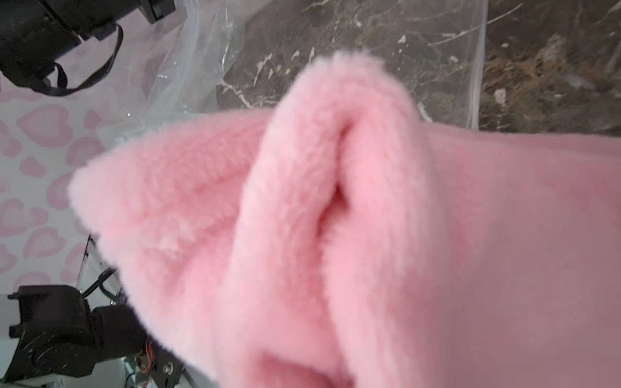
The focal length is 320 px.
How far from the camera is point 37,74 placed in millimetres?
258

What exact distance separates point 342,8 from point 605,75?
226 mm

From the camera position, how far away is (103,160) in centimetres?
6.7

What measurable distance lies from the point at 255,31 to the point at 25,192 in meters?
0.521

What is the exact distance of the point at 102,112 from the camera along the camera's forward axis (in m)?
0.649

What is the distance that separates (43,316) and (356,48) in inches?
16.20

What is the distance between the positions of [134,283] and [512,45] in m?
0.248

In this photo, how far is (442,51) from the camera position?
0.239 metres

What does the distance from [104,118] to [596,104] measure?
2.457 feet

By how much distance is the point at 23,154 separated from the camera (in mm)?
593

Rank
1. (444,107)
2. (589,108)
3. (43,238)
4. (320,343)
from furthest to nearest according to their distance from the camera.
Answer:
(43,238), (444,107), (589,108), (320,343)

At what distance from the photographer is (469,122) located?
220mm

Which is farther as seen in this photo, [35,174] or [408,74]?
[35,174]

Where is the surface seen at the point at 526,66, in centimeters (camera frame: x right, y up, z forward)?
(14.3, 7.8, 20.0)

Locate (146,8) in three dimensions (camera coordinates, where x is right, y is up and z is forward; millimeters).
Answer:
(-136, 145, 270)

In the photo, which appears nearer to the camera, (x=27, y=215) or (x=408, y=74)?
(x=408, y=74)

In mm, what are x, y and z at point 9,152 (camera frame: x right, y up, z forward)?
(-511, 69, 580)

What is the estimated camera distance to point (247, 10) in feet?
1.389

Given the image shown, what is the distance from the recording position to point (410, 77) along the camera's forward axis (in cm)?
25.5

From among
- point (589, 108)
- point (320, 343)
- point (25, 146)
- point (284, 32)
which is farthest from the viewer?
point (25, 146)

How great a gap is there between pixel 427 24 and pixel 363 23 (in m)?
0.066

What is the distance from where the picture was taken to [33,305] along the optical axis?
1.202ft

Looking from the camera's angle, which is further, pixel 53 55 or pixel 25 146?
pixel 25 146
